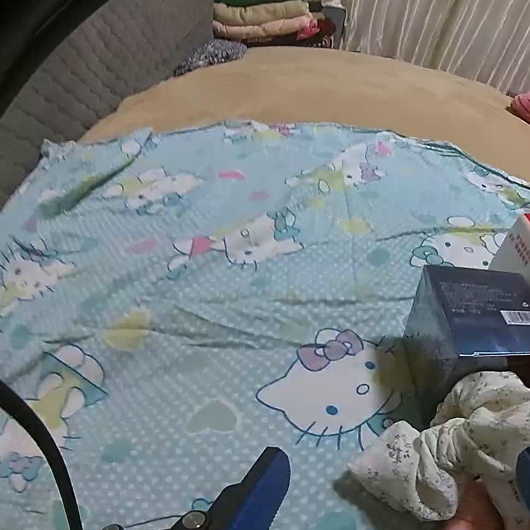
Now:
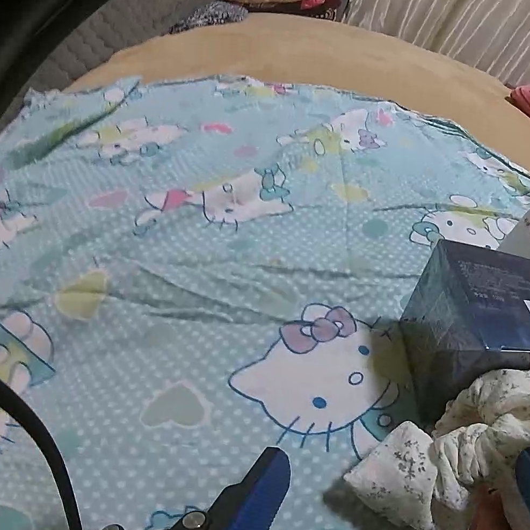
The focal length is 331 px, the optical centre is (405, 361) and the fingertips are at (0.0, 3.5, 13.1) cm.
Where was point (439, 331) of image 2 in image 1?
[429, 344]
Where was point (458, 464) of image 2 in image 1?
[437, 450]
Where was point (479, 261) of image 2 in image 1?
[460, 280]
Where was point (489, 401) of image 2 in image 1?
[467, 399]
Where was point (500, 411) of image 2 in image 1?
[473, 405]
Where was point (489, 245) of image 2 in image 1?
[481, 262]
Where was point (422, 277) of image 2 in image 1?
[415, 298]
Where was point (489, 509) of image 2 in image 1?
[481, 497]
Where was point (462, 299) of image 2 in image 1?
[441, 316]
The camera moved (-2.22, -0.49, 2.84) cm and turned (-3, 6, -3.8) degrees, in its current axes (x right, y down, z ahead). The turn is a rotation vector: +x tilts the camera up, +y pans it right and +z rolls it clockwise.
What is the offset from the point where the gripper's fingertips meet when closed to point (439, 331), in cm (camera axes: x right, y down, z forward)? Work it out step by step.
Same point in image 1: (429, 344)
Lens distortion: small
Corrected for the turn = (429, 344) rotated by (3, -6, 3.8) degrees = (396, 327)
Parallax in x = 396 − 439 = -43 px
Pixels from centre = 396 − 405 = -9 px
Depth = (focal length × move right − pixels from centre × move ahead) / parallax = (331 × (-2.22) − (-9) × 2.84) / (-43) = (-734.82 − (-25.56)) / (-43) = -709.26 / (-43) = 16.5 cm
Right of the camera = (x − centre x) × depth / focal length = (439 − 405) × 16.5 / 331 = 1.7 cm
Down from the camera = (y − centre y) × depth / focal length = (331 − 361) × 16.5 / 331 = -1.5 cm
From the fingertips = (right, down, depth) − fingertips = (1.7, -1.5, 16.5) − (0.0, 3.5, 13.1) = (1.7, -5.0, 3.4) cm
Would the fingertips close on that exact spot? no
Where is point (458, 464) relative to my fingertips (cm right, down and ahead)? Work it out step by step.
Same point in image 1: (437, 450)
Lens distortion: small
Corrected for the turn = (437, 450) rotated by (3, -6, 3.8) degrees = (397, 432)
Parallax in x = 397 − 458 = -61 px
Pixels from centre = 397 − 405 = -8 px
Depth = (focal length × move right − pixels from centre × move ahead) / parallax = (331 × (-2.22) − (-8) × 2.84) / (-61) = (-734.82 − (-22.72)) / (-61) = -712.1 / (-61) = 11.7 cm
Right of the camera ≈ 2.0 cm
Down from the camera ≈ 3.8 cm
From the fingertips = (right, down, depth) − fingertips = (2.0, 3.8, 11.7) − (0.0, 3.5, 13.1) = (2.0, 0.3, -1.4) cm
Would the fingertips close on that exact spot? yes
